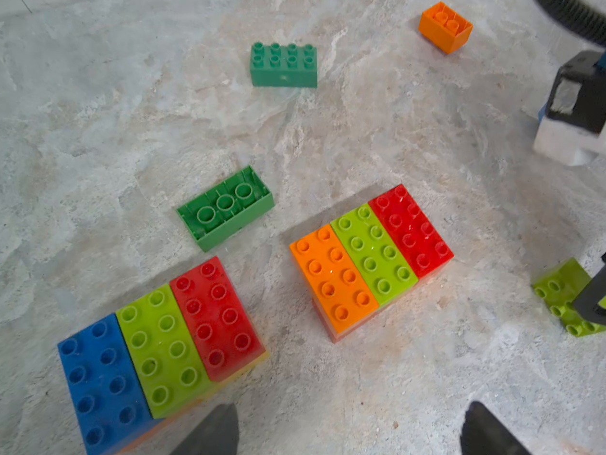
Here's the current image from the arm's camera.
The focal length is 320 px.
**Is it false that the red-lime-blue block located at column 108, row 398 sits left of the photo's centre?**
no

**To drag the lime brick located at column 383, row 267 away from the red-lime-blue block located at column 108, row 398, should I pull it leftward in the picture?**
no

